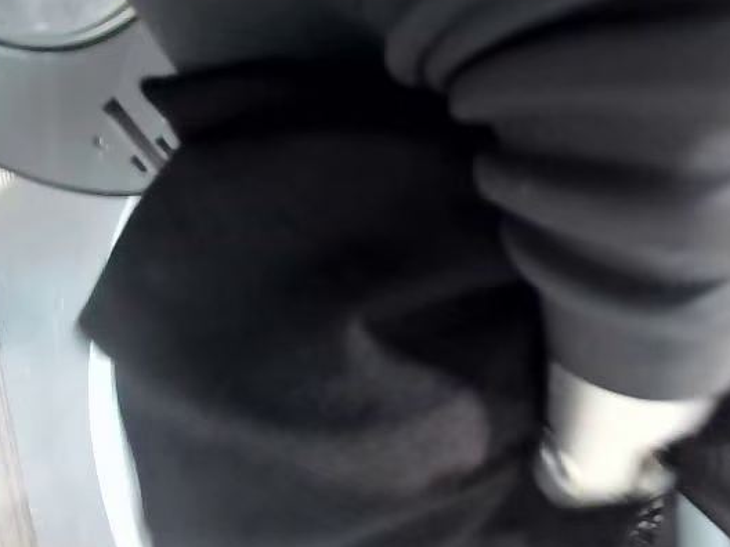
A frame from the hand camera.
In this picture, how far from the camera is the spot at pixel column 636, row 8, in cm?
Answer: 4.4 cm
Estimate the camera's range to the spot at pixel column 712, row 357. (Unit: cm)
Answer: 5.9 cm
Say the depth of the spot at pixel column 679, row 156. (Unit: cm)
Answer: 4.7 cm
